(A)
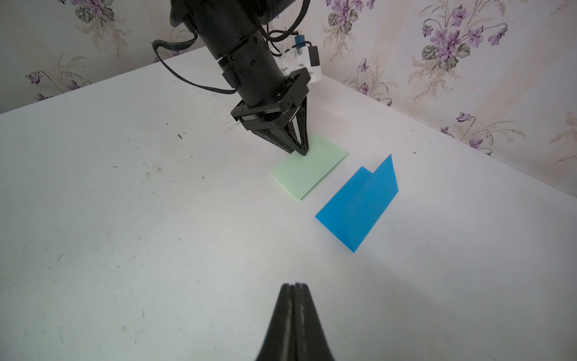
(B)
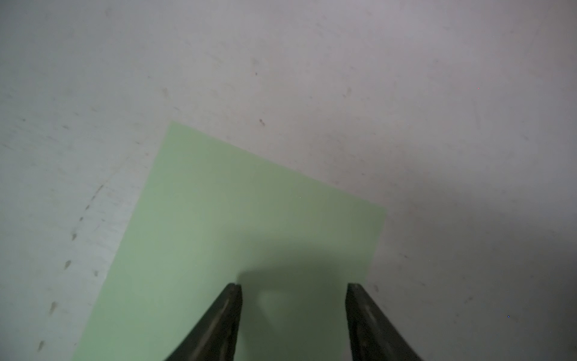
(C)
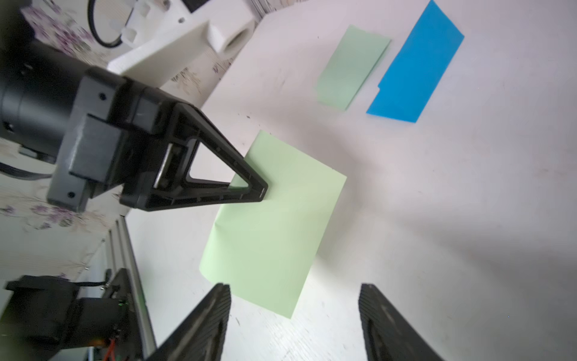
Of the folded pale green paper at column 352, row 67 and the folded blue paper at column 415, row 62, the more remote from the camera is the folded pale green paper.
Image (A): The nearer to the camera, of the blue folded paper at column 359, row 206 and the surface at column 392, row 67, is the blue folded paper at column 359, row 206.
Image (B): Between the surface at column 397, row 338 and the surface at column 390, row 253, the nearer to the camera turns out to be the surface at column 397, row 338.
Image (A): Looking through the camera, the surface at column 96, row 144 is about 31.3 cm away.
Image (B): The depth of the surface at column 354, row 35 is 11.2 cm.
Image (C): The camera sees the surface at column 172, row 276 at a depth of 33.1 cm.
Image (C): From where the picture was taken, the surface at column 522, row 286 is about 13.3 cm away.
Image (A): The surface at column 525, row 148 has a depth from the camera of 35.7 cm.
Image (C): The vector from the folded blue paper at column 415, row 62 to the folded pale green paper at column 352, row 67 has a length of 9.4 cm.
